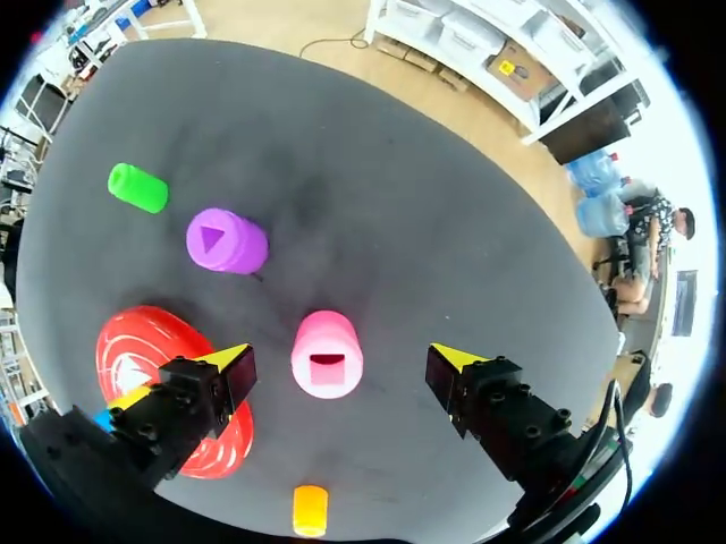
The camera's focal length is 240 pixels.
Tell which is farther away: pixel (526, 371) or the pink cylinder near (326, 354).
Answer:
Pixel (526, 371) lies farther out.
Please tell me the depth of the purple cylinder near (226, 239) as seen from the camera.
Answer:
Depth: 10.6 centimetres.
How far is the pink cylinder near (326, 354) to the purple cylinder near (226, 239)?
Answer:
It's about 7.4 centimetres.
Give the 3D distance separating pixel (526, 371) and pixel (471, 200).
Answer:
~17.7 centimetres
Work out how far pixel (369, 297) is from pixel (247, 159).
Answer:
13.5 centimetres or so.
